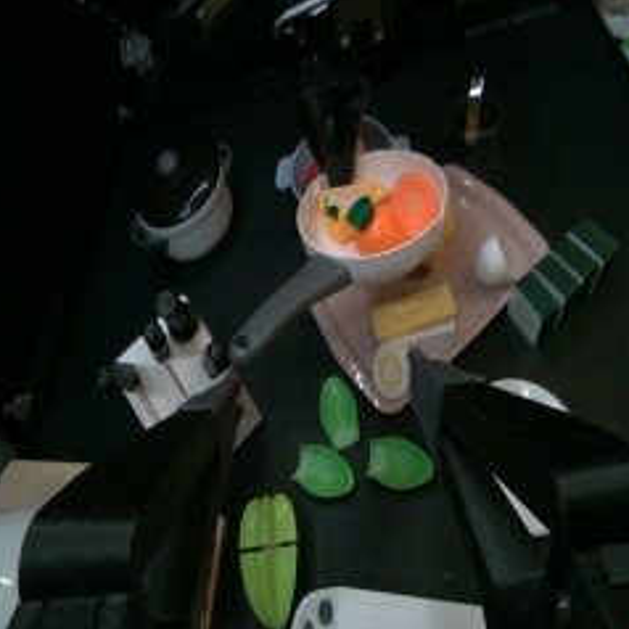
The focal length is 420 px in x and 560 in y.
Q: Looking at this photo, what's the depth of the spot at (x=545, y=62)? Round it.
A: The spot at (x=545, y=62) appears at a camera distance of 55 centimeters.
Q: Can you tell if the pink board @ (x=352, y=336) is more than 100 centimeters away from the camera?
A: Nope.
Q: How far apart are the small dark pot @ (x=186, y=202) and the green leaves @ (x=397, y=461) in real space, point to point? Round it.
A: A straight line from the small dark pot @ (x=186, y=202) to the green leaves @ (x=397, y=461) would be 36 centimeters long.
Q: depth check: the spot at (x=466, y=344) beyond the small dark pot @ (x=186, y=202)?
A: Nope.
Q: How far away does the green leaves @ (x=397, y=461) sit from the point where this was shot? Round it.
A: The green leaves @ (x=397, y=461) are at a depth of 35 centimeters.
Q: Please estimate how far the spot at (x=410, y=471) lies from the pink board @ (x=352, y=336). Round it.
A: The distance from the spot at (x=410, y=471) to the pink board @ (x=352, y=336) is 13 centimeters.
